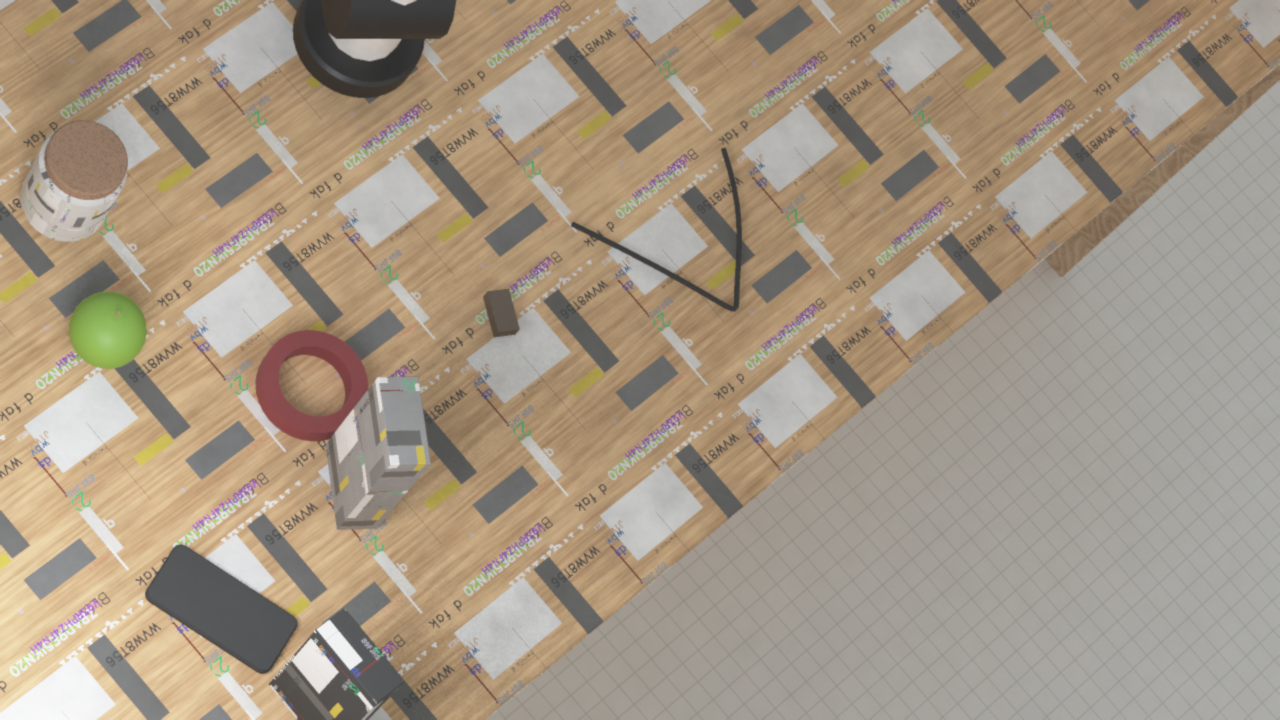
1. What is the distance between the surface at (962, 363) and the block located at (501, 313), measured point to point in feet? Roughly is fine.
It's about 4 ft.
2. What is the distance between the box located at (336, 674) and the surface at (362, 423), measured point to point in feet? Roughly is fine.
It's about 1 ft.
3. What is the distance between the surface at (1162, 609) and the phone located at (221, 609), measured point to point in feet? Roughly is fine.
It's about 5 ft.
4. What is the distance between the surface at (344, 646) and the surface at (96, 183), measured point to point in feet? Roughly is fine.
It's about 2 ft.
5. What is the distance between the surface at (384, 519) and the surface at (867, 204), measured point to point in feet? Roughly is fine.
It's about 2 ft.
